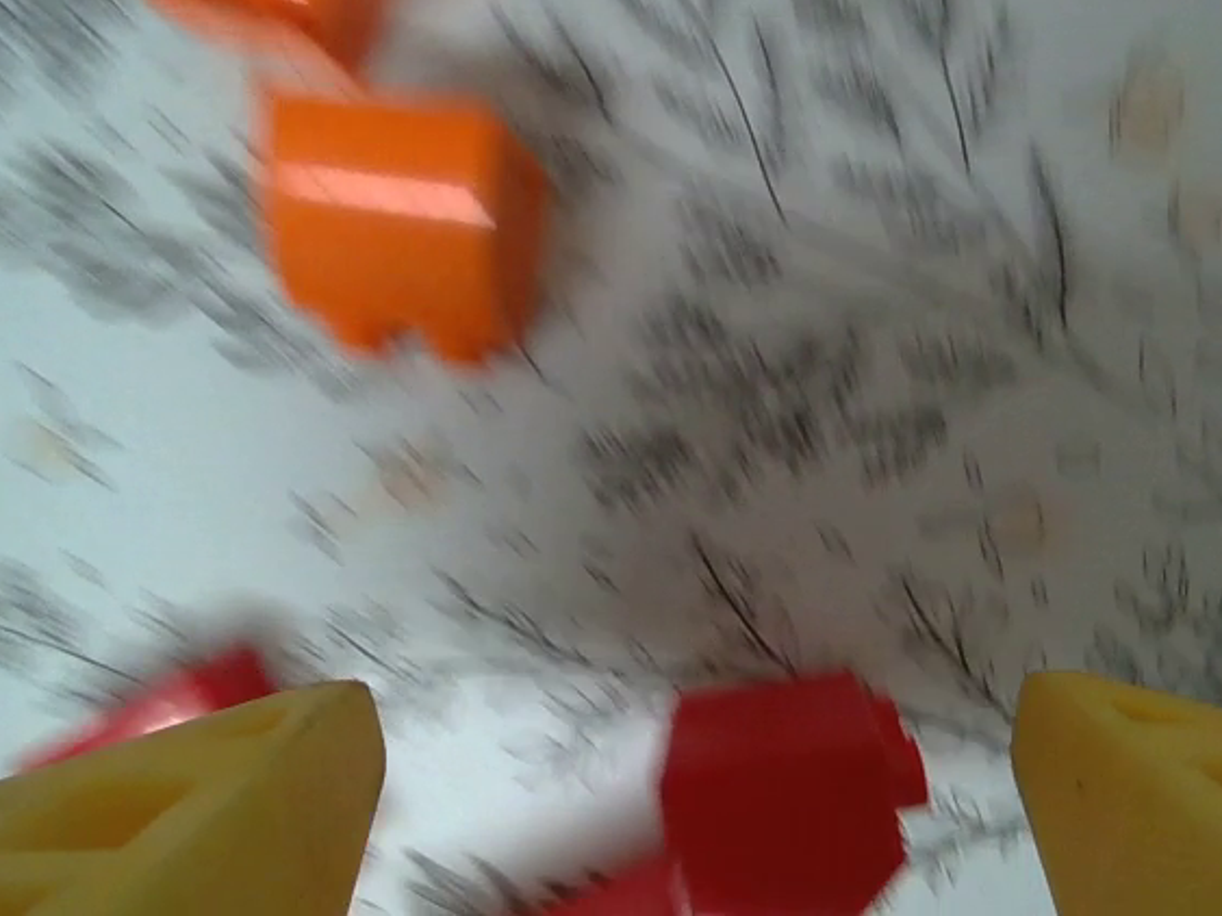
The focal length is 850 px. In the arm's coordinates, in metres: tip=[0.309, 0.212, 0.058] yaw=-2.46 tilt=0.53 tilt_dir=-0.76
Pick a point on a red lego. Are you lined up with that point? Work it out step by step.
Red lego: at (791, 775)
Where the gripper would land: (714, 641)
Offset right in the picture ≈ 0.011 m
Offset up in the picture ≈ -0.010 m
Picture right, in the arm's axes = (cos(yaw), sin(yaw)) = (cos(-2.46), sin(-2.46)) = (-0.777, -0.630)
Picture up, in the arm's axes = (-sin(yaw), cos(yaw)) = (0.630, -0.777)
Move = offset right · picture right + offset up · picture up = 0.011 · (-0.777, -0.630) + (-0.010) · (0.630, -0.777) = (-0.015, 0.001) m
New position = tip + move = (0.309, 0.212) + (-0.015, 0.001) = (0.294, 0.213) m
Length of the move = √((-0.015)² + 0.001²) = 0.015 m
Lined up (within 0.02 m)? 0.015 < 0.02, so yes
